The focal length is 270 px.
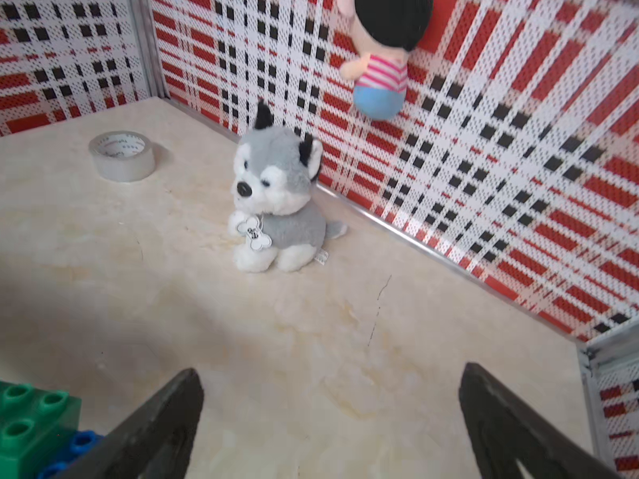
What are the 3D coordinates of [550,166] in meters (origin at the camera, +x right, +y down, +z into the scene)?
(0.371, -0.109, 0.420)

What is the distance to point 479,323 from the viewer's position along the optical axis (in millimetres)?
504

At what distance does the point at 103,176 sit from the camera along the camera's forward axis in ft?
1.678

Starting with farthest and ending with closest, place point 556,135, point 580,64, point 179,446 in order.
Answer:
point 556,135
point 580,64
point 179,446

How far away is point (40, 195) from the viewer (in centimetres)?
46.5

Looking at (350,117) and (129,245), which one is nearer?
(129,245)

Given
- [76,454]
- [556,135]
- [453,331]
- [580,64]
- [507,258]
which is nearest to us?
[76,454]

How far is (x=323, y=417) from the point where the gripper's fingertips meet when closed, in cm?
30.2

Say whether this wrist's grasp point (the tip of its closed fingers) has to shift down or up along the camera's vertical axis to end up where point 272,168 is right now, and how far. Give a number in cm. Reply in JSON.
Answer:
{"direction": "up", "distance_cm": 13.1}

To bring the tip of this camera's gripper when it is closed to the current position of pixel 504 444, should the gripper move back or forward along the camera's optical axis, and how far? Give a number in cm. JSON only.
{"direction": "back", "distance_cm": 2.1}

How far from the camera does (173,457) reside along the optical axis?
0.084 m

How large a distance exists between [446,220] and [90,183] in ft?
2.280

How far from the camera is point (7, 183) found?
0.466 metres

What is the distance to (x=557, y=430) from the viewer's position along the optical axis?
6.5 centimetres

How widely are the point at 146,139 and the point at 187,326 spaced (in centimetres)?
37.7

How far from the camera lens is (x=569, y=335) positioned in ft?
1.744

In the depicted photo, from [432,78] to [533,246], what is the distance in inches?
13.51

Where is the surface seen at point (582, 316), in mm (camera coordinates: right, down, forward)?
(504, 137, 502)

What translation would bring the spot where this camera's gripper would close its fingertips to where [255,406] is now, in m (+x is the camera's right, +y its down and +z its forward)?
(-0.082, 0.144, 0.244)

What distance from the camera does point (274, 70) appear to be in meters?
0.577

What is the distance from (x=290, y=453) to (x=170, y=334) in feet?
0.685

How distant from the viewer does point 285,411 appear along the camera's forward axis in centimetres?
34.4

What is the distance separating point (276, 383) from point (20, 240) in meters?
0.422

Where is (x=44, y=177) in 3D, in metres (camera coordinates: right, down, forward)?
(-0.489, -0.104, 0.491)

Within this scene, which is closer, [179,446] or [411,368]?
[179,446]

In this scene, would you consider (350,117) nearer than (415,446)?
No

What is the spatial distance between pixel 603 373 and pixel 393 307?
16.38 inches
